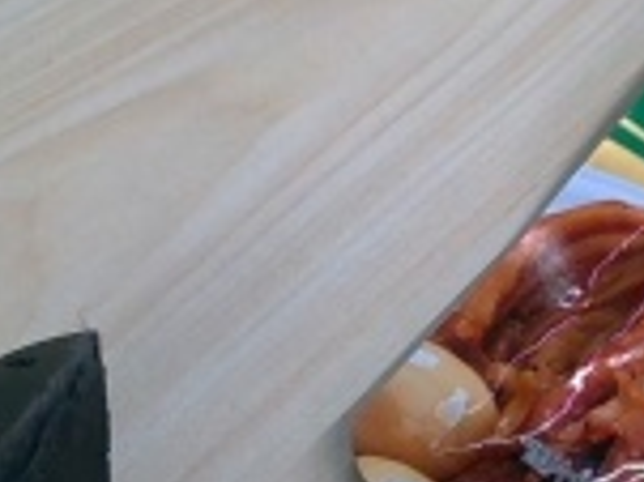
Guess how far point (27,53) is from the lens.
20.2cm
Guess how far point (530,19) is from the lens.
22.2cm
Guess how far point (509,428) is from the lens.
15.5cm
Guess how far point (629,36) is from the lens.
22.2cm
Guess how far point (249,228) is from the lens.
18.3cm
Guess how far point (411,462) is from the lens.
15.2cm
what is distance of point (407,407) to the camera
15.8cm
